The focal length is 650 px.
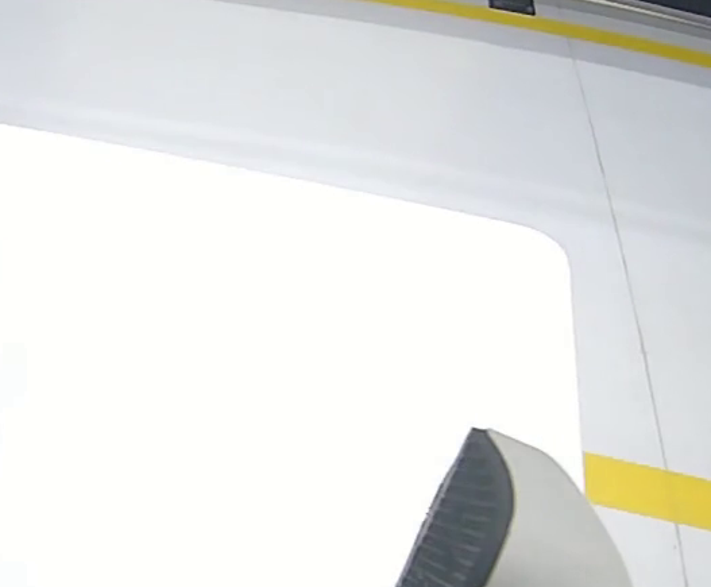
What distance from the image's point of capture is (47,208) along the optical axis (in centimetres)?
40.9

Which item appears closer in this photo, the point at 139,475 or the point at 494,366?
the point at 139,475

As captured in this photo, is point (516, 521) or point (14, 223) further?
point (14, 223)

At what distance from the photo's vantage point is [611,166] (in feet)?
5.699

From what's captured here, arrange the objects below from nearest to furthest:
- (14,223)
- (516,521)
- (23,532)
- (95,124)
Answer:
(516,521) → (23,532) → (14,223) → (95,124)

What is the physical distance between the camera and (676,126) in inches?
75.52

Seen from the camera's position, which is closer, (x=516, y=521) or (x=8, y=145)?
(x=516, y=521)

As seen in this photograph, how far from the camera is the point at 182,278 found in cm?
39.5

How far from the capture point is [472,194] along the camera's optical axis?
1562mm

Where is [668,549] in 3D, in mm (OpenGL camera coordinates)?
(453, -381, -1041)

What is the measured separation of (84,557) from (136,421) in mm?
78

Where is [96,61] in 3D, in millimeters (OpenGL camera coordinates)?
(-664, 607, -1681)

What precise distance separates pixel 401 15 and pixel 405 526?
1.974 m

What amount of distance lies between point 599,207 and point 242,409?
1410mm

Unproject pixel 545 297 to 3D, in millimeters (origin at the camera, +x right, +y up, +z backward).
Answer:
(115, -7, -454)

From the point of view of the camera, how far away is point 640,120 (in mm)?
1908

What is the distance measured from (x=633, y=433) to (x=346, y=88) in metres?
1.061

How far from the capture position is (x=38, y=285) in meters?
0.367

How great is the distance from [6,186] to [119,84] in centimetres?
134.0

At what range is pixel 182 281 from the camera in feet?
1.290

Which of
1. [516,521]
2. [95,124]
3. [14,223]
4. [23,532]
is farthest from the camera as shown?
[95,124]

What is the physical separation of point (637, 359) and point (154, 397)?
44.99 inches

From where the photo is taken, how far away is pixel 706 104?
2.025m
